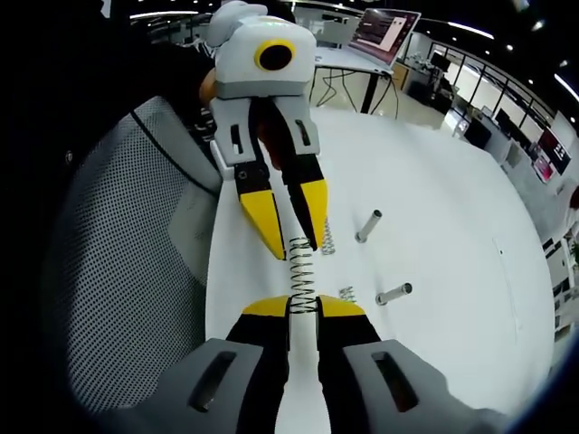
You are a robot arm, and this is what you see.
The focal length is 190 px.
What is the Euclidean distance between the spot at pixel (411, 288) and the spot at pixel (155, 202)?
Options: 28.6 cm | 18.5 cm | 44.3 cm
28.6 cm

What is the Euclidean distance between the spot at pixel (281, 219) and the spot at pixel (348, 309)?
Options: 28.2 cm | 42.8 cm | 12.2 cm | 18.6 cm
18.6 cm

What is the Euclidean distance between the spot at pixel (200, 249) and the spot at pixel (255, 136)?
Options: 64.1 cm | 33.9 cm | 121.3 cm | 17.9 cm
17.9 cm

